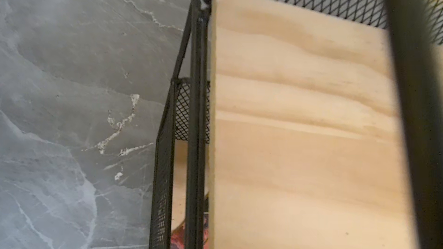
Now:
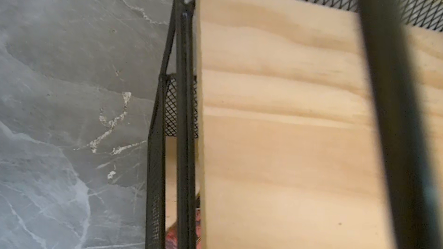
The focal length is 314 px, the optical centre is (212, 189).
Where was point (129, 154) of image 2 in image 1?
[137, 156]
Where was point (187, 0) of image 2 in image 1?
[204, 6]
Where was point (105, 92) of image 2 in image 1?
[114, 94]
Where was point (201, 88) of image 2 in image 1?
[214, 93]
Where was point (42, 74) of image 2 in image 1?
[52, 75]
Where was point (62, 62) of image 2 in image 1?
[72, 63]
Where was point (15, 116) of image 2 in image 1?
[24, 116]
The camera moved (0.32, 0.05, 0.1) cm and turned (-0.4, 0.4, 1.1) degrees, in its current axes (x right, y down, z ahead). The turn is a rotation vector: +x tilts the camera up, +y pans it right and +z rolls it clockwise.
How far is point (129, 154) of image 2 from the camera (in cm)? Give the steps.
Match in image 1: (137, 156)
Lens distortion: small
With the camera's turn undone = (137, 156) rotated by (0.4, -0.4, -1.1) degrees = (134, 155)
Parallax in x = 134 - 129 = 5 px, too small to triangulate
Depth by eye ≈ 27.0 cm
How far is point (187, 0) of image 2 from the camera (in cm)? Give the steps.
Match in image 1: (204, 6)
Lens distortion: small, but non-square pixels can throw off triangulation
Depth by eye ≈ 12.7 cm
